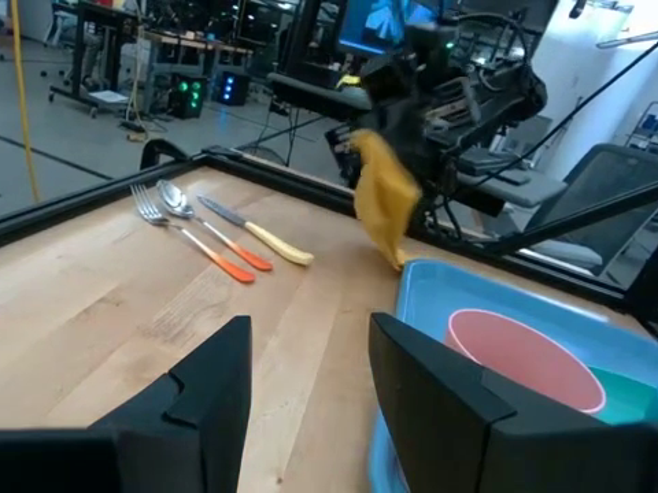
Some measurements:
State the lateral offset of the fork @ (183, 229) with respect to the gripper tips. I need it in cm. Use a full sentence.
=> Seen from the wrist camera, the fork @ (183, 229) is offset from the fingertips by 11.0 centimetres to the left.
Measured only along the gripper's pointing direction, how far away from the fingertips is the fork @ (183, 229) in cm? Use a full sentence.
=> In the gripper's forward direction, the gap from the tips to the fork @ (183, 229) measures 41.0 centimetres.
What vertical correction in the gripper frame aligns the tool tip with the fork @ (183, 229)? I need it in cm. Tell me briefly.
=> The gripper should go 10.1 centimetres down.
